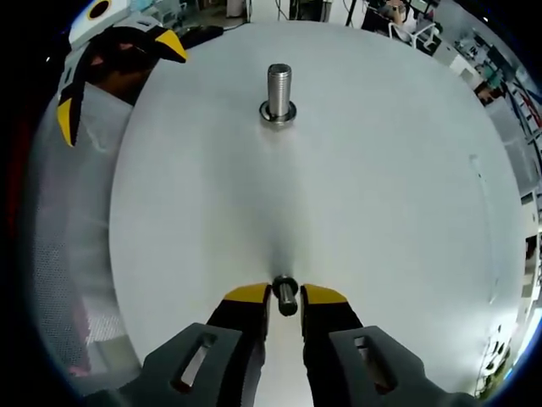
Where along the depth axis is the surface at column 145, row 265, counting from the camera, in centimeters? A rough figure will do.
It's 13 centimeters away.
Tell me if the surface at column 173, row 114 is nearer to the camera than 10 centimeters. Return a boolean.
False
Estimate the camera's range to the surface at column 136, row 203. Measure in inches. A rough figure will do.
About 6 inches.
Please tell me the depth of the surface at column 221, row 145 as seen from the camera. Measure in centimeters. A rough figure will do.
It's roughly 16 centimeters from the lens.
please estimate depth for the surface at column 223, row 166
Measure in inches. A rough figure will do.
Around 6 inches.
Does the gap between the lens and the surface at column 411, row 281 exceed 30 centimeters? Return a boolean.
False
